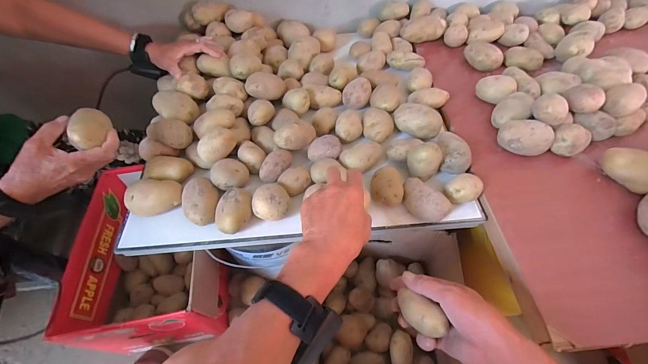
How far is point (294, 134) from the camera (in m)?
0.499
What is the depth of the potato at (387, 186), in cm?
48.3
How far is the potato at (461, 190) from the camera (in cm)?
48.0
